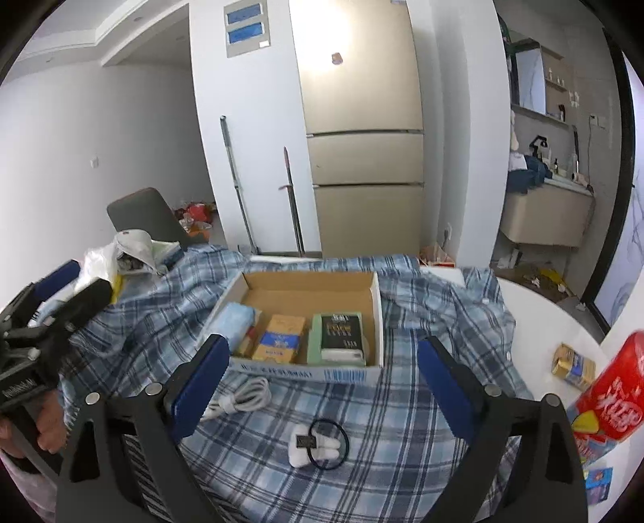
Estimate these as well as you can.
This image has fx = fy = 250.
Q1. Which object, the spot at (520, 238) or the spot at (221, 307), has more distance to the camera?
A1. The spot at (520, 238).

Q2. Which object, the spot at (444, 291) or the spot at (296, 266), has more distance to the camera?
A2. The spot at (296, 266).

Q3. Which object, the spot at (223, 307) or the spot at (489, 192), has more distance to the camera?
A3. The spot at (489, 192).

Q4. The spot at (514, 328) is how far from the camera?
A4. 30.0 cm.

